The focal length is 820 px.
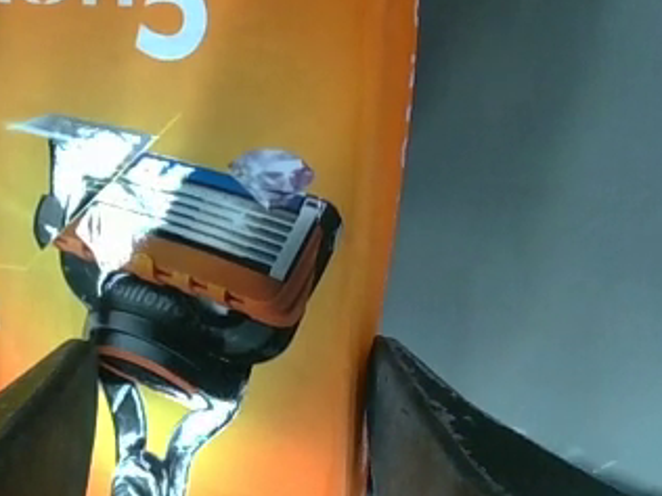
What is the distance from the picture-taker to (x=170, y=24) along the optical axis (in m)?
0.121

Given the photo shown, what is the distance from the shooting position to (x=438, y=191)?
6.55 inches

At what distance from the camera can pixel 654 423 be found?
186 millimetres

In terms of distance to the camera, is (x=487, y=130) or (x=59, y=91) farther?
(x=487, y=130)

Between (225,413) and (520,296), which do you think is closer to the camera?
(225,413)

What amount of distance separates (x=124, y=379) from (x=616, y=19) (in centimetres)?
10.3

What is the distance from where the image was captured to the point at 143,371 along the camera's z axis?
0.142m

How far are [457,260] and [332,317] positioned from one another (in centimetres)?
5.0

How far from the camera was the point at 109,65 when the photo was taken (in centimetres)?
12.5

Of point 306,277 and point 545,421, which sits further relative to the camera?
point 545,421

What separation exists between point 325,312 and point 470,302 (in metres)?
0.056

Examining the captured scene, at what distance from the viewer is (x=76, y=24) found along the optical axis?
12.3cm

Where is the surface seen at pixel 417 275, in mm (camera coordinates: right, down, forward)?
(18, 6, 180)

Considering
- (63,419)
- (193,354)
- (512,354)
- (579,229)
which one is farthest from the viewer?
(512,354)

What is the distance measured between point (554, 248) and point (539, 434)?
0.178 ft

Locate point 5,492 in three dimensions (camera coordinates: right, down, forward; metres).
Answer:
(-0.035, 0.027, 0.086)

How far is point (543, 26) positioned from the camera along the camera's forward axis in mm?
141

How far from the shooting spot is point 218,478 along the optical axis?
149 millimetres

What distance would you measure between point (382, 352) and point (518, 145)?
0.160 ft

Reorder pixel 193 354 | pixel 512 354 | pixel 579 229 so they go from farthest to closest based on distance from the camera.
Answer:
pixel 512 354
pixel 579 229
pixel 193 354

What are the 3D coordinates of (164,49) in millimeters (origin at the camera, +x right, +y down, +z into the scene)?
(-25, -30, 122)

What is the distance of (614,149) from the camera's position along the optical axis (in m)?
0.151
